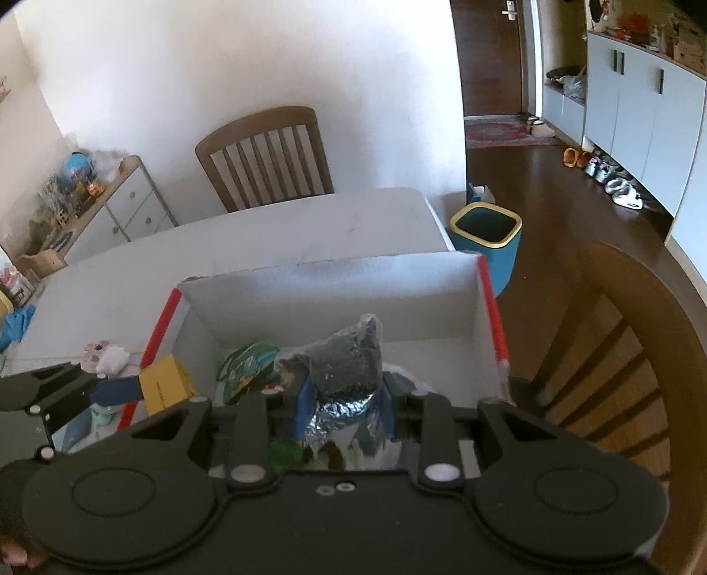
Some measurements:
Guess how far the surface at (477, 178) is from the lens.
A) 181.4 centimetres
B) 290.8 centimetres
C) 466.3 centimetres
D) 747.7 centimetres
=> A)
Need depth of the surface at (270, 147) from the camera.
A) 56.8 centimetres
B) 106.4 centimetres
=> B)
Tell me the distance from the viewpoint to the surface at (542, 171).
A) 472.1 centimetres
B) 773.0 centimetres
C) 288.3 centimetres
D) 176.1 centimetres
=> D)
